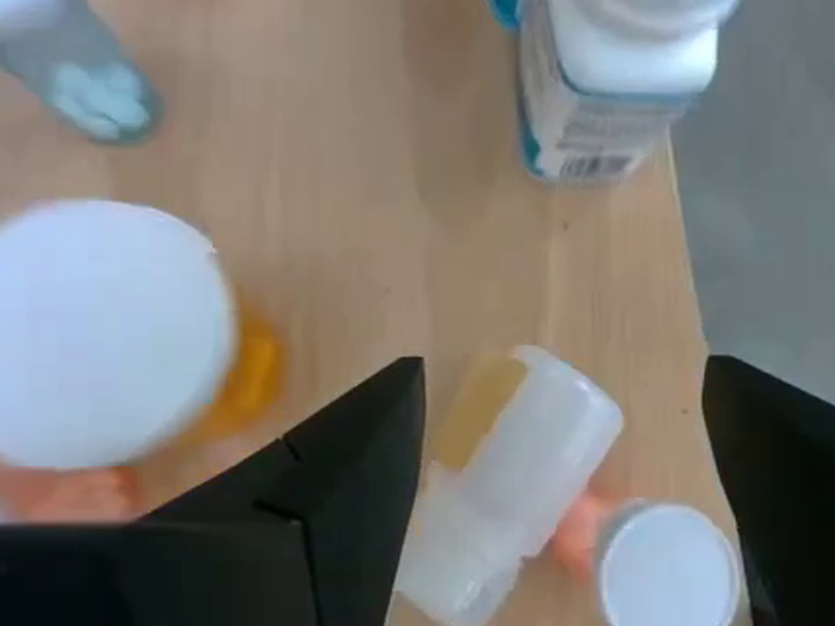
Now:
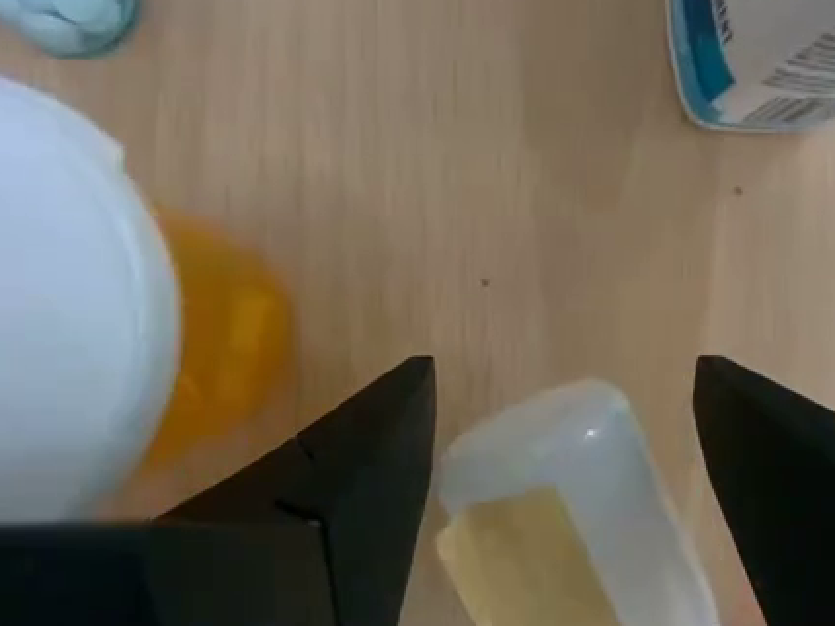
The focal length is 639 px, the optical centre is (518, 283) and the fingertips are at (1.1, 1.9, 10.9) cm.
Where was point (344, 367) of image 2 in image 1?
[313, 381]
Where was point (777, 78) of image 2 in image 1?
[562, 146]
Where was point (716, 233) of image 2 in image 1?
[550, 256]
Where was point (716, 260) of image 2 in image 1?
[551, 275]
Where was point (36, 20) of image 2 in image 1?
[91, 120]
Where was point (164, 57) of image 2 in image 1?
[174, 145]
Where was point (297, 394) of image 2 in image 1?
[283, 407]
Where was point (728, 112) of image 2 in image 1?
[547, 169]
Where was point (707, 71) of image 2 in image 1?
[528, 142]
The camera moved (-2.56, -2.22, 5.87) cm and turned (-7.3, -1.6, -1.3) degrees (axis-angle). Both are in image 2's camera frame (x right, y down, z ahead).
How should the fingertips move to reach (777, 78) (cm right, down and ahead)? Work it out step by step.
In image 1: (562, 146)
Lens distortion: small
Corrected for the turn = (562, 146) rotated by (7.3, 1.6, 1.3) degrees = (586, 59)
Parallax in x = 586 − 777 = -191 px
Pixels from centre = 586 − 518 = 68 px
Depth = (focal length × move right − pixels from centre × move ahead) / parallax = (639 × (-2.56) − 68 × 5.87) / (-191) = (-1635.84 − 399.16) / (-191) = -2035 / (-191) = 10.7 cm
Right of the camera = (x − centre x) × depth / focal length = (777 − 518) × 10.7 / 639 = 4.3 cm
Down from the camera = (y − centre y) × depth / focal length = (78 − 283) × 10.7 / 639 = -3.4 cm
From the fingertips = (right, down, depth) − fingertips = (4.3, -3.4, 10.7) − (1.1, 1.9, 10.9) = (3.2, -5.3, -0.2) cm
Between the fingers? no
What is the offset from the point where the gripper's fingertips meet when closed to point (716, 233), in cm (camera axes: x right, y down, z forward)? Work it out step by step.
In image 1: (550, 256)
Lens distortion: small
Corrected for the turn = (550, 256) rotated by (7.3, 1.6, 1.3) degrees = (570, 174)
Parallax in x = 570 − 716 = -146 px
Pixels from centre = 570 − 518 = 52 px
Depth = (focal length × move right − pixels from centre × move ahead) / parallax = (639 × (-2.56) − 52 × 5.87) / (-146) = (-1635.84 − 305.24) / (-146) = -1941.08 / (-146) = 13.3 cm
Right of the camera = (x − centre x) × depth / focal length = (716 − 518) × 13.3 / 639 = 4.1 cm
Down from the camera = (y − centre y) × depth / focal length = (233 − 283) × 13.3 / 639 = -1.0 cm
From the fingertips = (right, down, depth) − fingertips = (4.1, -1.0, 13.3) − (1.1, 1.9, 10.9) = (3.0, -2.9, 2.4) cm
Between the fingers? no
